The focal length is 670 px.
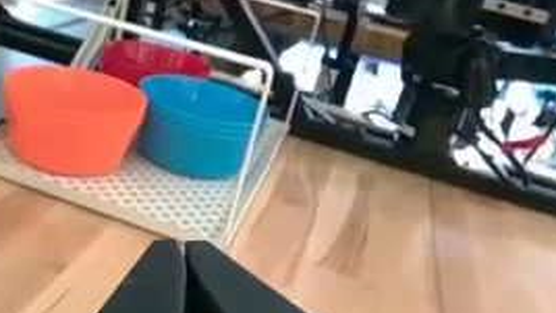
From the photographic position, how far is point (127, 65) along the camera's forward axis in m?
0.68

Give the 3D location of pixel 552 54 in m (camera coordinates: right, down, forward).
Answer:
(0.294, -0.112, 0.824)

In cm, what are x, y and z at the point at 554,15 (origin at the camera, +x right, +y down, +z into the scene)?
(22.0, -11.5, 61.0)

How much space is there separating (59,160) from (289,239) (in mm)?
190

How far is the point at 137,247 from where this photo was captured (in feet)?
1.48

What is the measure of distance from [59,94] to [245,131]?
163 mm

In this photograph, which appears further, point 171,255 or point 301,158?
point 301,158

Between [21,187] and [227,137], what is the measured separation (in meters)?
0.17

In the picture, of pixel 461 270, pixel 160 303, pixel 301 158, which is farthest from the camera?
pixel 301 158

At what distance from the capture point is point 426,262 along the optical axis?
56.7cm

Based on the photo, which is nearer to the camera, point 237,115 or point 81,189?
point 81,189

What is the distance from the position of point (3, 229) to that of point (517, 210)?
1.748ft

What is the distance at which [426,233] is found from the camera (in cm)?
62.3

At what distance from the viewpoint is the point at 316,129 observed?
0.78 metres

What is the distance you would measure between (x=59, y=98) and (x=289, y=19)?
53.36 inches

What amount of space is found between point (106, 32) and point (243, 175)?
0.932 ft

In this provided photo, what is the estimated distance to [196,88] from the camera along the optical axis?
643 mm

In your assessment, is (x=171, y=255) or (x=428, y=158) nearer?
(x=171, y=255)

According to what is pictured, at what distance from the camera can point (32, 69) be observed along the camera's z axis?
1.806 ft

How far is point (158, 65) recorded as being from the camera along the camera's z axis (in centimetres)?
69.7

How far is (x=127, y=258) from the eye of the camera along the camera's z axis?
17.19 inches

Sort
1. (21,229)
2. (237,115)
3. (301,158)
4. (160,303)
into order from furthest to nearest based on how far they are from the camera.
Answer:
(301,158) → (237,115) → (21,229) → (160,303)

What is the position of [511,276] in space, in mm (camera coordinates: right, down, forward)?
(181, 97, 589)
